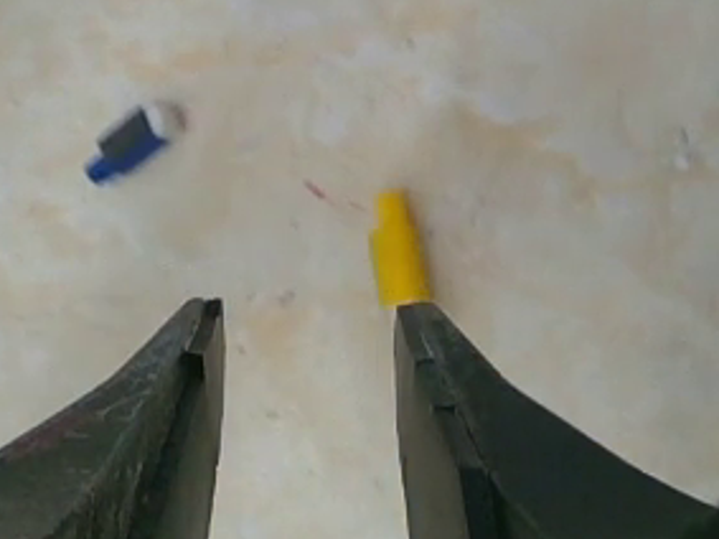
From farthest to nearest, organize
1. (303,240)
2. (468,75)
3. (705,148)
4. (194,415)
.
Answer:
(303,240) → (468,75) → (705,148) → (194,415)

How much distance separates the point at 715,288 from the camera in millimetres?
262

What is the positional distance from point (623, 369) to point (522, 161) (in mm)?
65

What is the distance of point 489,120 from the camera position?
0.295 m

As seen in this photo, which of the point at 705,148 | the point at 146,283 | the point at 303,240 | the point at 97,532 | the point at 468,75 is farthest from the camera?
the point at 146,283

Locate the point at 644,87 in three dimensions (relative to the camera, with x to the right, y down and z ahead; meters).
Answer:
(0.079, -0.050, 0.274)

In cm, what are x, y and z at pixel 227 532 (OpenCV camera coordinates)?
(-4.3, 8.4, 32.8)

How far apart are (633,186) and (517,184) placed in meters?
0.034

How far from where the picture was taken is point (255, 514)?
0.324 meters

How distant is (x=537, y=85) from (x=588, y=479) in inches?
8.65

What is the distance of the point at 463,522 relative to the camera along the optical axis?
0.272ft

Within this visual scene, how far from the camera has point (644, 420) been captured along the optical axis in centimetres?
26.9

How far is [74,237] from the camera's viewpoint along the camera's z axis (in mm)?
369

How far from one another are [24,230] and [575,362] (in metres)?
0.219

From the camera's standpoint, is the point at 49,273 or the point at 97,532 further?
the point at 49,273

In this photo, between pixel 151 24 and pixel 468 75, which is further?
pixel 151 24

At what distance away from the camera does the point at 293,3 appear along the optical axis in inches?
13.00

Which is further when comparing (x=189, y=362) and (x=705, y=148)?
(x=705, y=148)

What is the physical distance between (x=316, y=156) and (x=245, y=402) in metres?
0.083

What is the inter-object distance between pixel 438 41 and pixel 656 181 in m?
0.080

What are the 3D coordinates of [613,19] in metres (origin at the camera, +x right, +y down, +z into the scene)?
(0.072, -0.071, 0.279)

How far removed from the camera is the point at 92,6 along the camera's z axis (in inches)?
14.73

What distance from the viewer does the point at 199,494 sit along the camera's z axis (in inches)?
4.63
